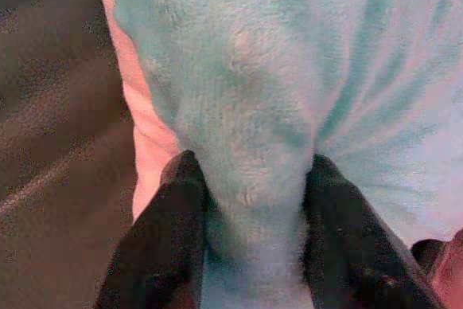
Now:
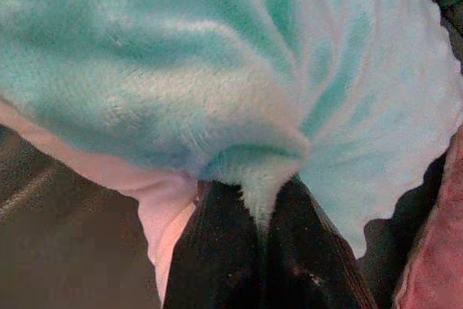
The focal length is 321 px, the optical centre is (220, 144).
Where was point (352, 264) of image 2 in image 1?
on the gripper
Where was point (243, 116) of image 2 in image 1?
moved
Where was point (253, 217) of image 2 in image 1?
moved
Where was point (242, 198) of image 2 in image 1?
moved
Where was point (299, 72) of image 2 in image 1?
moved
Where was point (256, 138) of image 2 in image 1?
moved
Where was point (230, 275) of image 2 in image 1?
on the gripper
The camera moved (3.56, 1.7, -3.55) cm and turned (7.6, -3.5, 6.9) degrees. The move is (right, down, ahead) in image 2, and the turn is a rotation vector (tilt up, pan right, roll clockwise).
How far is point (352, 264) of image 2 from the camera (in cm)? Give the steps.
In image 1: it moves with the camera, so can't triangulate
Estimated depth ≈ 6.1 cm
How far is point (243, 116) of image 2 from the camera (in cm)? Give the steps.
In image 1: it moved, so can't triangulate
Estimated depth ≈ 6.2 cm
